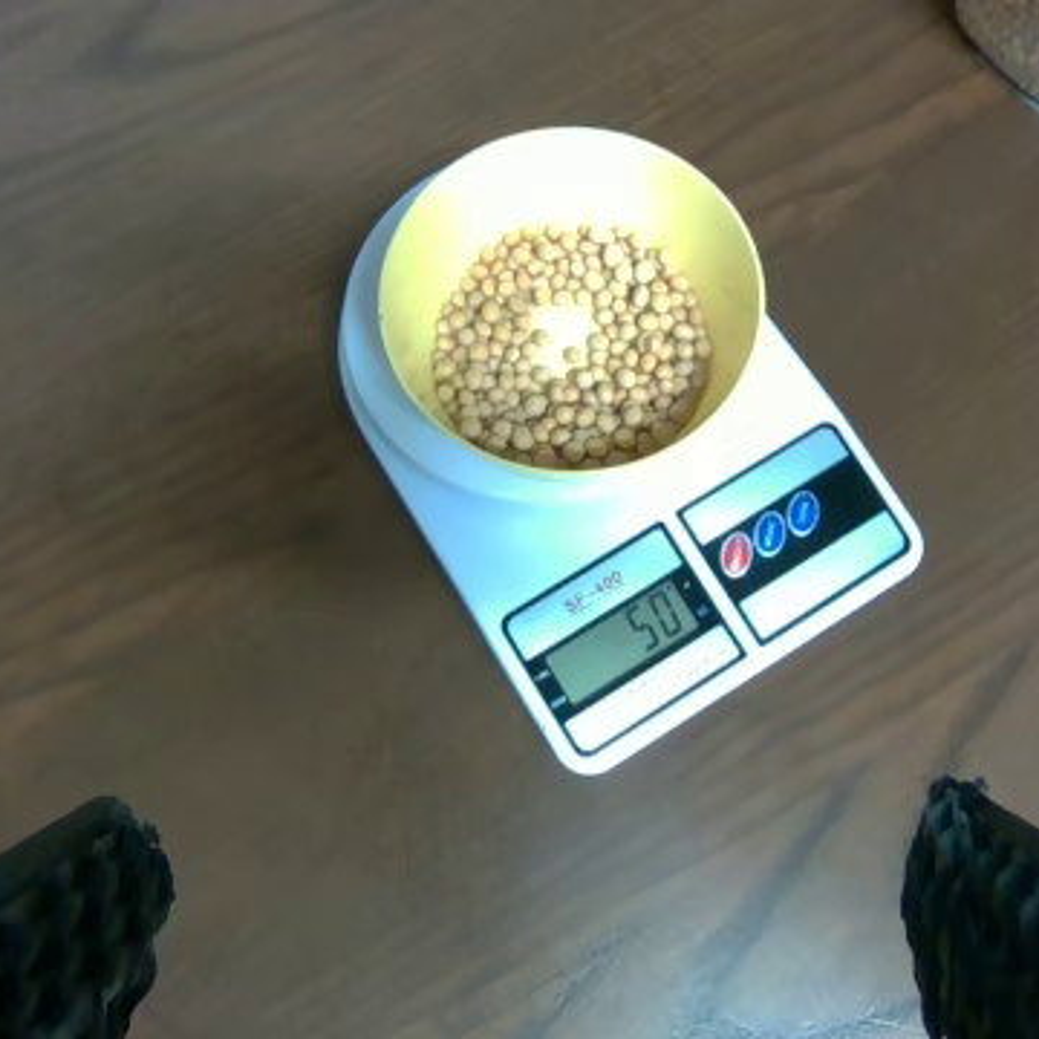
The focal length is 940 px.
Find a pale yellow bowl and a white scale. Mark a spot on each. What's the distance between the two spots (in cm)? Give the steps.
Pale yellow bowl: at (567, 174), depth ≈ 31.5 cm
White scale: at (642, 590), depth ≈ 32.6 cm
Offset in the image plane ≈ 14.3 cm
Depth offset = 32.6 - 31.5 = 1.1 cm
Distance = √(offset in the image plane² + depth offset²) = √(14.3² + 1.1²) = 14.3 cm
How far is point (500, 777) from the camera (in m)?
0.327
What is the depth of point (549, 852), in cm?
32.0
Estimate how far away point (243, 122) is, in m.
0.408
